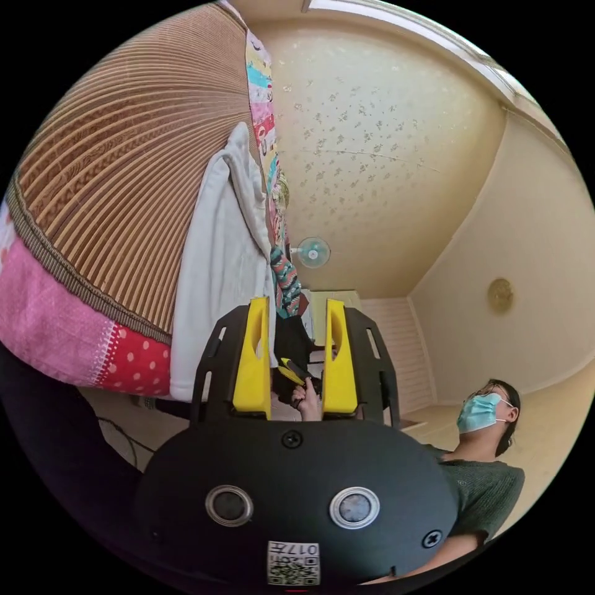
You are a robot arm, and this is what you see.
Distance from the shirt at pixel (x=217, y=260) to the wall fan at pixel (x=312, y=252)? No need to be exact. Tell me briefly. My estimate is 189 centimetres.
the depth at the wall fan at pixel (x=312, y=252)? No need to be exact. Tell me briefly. That's 210 centimetres.
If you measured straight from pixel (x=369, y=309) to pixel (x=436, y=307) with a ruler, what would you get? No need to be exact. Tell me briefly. ~148 centimetres
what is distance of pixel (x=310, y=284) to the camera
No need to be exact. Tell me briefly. It's 320 centimetres away.
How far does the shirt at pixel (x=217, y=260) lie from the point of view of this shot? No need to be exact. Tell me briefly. Roughly 32 centimetres.
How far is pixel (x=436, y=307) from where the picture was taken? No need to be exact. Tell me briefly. Roughly 304 centimetres.
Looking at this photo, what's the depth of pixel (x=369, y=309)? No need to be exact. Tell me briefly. Its depth is about 371 centimetres.
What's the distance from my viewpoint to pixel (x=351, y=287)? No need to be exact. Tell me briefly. 338 centimetres from the camera.
